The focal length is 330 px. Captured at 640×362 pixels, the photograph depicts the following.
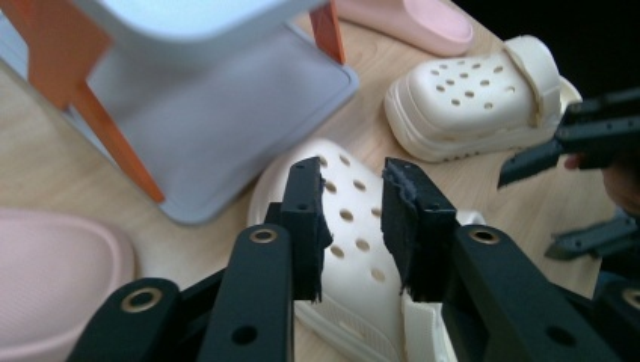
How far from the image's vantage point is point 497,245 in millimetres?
69

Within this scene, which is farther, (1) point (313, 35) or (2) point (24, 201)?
(1) point (313, 35)

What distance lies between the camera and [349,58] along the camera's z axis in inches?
15.29

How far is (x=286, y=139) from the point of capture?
297 mm

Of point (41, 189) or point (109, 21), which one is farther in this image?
point (41, 189)

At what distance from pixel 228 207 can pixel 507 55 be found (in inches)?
12.11

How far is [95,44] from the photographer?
5.16 inches

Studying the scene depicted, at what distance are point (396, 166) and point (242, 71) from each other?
0.261 meters

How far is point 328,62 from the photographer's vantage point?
0.358 meters

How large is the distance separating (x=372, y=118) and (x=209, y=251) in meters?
0.213

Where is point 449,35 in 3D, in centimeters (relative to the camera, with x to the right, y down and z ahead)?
(16.6, -18.9, 42.1)

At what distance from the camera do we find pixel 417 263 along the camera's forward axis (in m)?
0.082

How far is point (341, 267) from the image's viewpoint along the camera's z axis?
195 mm

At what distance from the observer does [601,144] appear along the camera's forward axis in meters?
0.206

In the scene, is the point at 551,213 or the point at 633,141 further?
the point at 551,213

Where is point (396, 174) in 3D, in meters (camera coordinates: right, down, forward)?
(0.023, -0.002, 0.098)

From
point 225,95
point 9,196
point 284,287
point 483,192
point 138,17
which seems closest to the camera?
point 284,287

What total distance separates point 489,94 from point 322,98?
0.161 metres

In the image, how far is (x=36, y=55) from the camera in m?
0.186

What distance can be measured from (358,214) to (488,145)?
0.224 metres

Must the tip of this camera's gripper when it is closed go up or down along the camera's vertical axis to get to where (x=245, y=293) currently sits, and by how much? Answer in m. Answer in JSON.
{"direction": "down", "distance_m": 0.018}

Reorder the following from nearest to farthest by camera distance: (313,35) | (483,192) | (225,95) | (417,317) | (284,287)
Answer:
(284,287) < (417,317) < (225,95) < (483,192) < (313,35)

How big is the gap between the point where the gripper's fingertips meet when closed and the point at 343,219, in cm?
10.3

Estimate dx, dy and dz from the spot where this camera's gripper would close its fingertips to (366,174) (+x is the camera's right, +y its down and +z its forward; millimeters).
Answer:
(23, -7, 124)

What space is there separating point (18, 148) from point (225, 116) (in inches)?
5.89

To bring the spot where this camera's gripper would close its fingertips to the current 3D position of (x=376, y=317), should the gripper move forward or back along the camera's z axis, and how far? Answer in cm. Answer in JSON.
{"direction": "forward", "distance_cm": 7.7}

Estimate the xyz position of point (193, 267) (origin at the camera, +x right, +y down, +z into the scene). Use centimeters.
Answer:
(-9.0, 6.2, 23.3)
